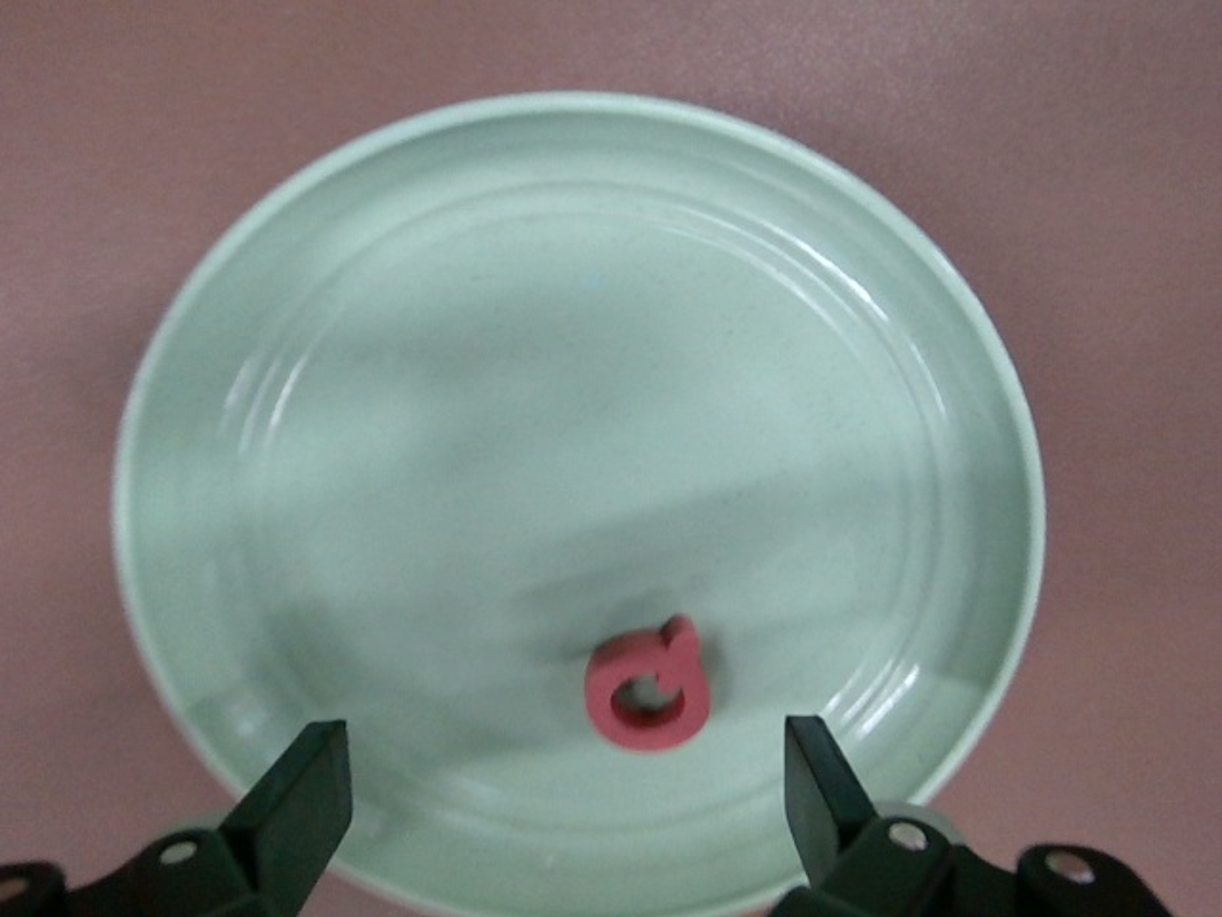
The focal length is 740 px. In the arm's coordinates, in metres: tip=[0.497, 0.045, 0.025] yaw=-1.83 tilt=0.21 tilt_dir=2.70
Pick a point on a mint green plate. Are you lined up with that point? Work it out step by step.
Mint green plate: pixel (548, 373)
Going straight down, the gripper lands at: (575, 665)
Error right in the image ≈ -0.004 m
Error up in the image ≈ 0.076 m
Image right, in the arm's axes = (cos(yaw), sin(yaw)) = (cos(-1.83), sin(-1.83)) = (-0.256, -0.967)
Image up, in the arm's axes = (-sin(yaw), cos(yaw)) = (0.967, -0.256)
Move = error right * image right + error up * image up = -0.004 * (-0.256, -0.967) + 0.076 * (0.967, -0.256) = (0.075, -0.016) m
Goal = tip + move = (0.497, 0.045) + (0.075, -0.016) = (0.572, 0.029) m
Length of the move = sqrt(0.075^2 + (-0.016)^2) = 0.077 m
Lined up (within 0.02 m)? 0.077 >= 0.02, so no
